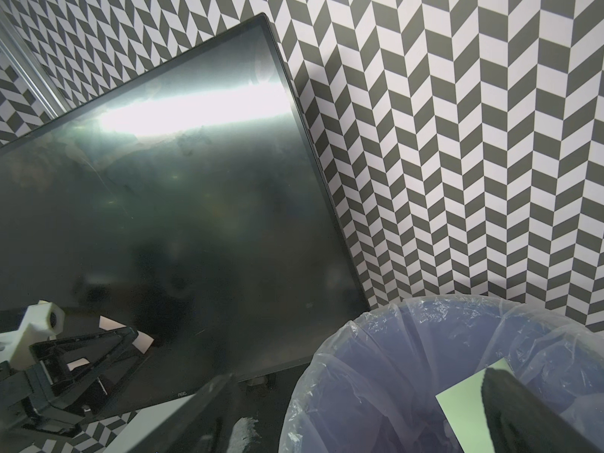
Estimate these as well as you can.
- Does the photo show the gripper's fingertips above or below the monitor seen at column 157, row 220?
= below
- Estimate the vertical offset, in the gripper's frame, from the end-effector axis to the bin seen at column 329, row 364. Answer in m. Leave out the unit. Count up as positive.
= -0.120
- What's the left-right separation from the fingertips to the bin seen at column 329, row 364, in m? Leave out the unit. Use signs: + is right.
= -0.014
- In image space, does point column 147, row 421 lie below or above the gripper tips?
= below
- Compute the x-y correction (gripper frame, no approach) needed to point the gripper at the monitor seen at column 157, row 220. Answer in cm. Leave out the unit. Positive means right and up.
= -20.8, -2.4
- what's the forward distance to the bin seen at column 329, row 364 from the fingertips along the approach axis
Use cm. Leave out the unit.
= 10.1
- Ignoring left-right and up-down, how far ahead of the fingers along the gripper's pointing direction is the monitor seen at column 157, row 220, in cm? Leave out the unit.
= 19.5
